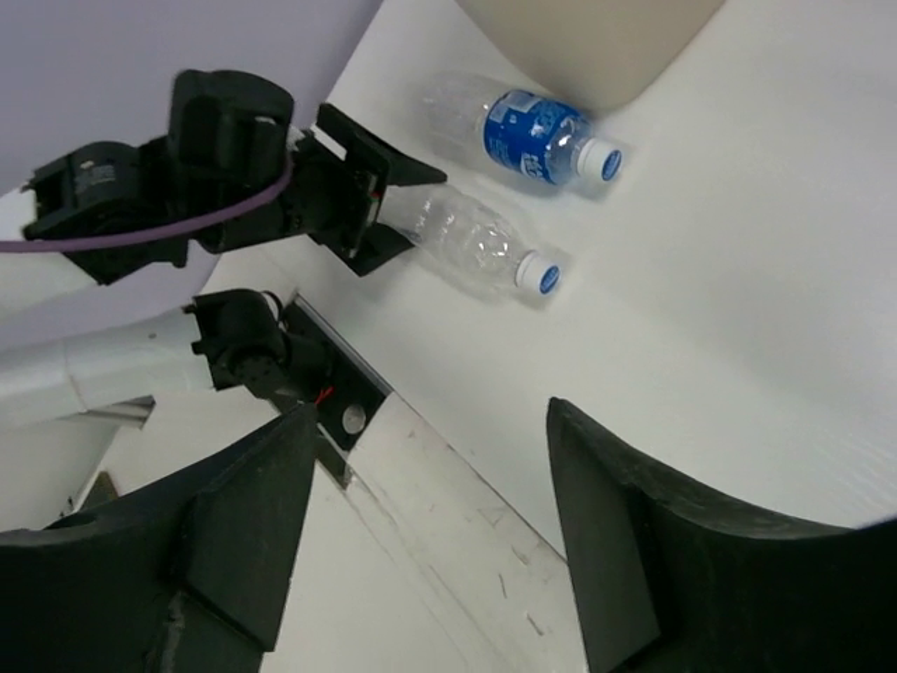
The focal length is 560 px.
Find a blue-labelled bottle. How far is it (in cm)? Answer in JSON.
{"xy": [534, 133], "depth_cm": 44.1}
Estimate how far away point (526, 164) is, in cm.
45.7
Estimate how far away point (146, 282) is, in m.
0.73
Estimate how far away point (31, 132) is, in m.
0.57
